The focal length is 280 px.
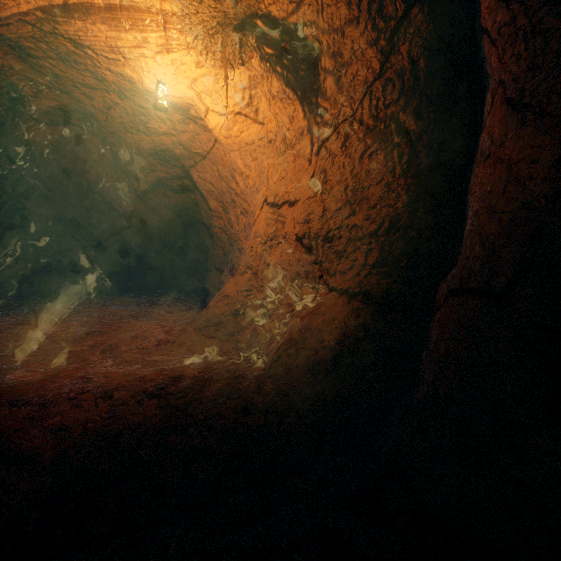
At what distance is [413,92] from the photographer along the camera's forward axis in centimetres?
269

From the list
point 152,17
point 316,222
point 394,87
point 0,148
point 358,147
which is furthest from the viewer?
point 0,148

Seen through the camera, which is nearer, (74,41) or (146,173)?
(74,41)

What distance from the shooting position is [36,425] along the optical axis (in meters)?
1.86

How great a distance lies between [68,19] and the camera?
433cm

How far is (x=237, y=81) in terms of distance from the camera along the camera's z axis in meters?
4.92

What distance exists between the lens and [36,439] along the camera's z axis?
175 centimetres

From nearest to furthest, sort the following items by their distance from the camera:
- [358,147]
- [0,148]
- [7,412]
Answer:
[7,412], [358,147], [0,148]

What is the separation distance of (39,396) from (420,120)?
4.10 m

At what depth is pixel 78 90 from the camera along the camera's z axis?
5.97 metres

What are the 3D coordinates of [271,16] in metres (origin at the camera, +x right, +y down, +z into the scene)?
(-0.12, -3.51, 3.72)

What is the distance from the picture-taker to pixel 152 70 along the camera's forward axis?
5.00 metres

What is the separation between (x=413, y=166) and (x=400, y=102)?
666mm

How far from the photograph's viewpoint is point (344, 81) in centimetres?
324

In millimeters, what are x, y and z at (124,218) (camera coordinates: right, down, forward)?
(-4802, -1907, 8656)

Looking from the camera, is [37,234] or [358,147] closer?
[358,147]

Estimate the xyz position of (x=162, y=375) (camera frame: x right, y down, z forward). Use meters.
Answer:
(-1.14, 0.92, 2.71)

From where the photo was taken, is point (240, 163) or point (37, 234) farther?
point (37, 234)

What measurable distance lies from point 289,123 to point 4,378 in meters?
4.86

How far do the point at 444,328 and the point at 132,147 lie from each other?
8.28 meters

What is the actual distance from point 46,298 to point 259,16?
748cm

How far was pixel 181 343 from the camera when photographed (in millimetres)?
4457

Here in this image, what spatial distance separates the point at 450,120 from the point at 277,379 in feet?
9.83
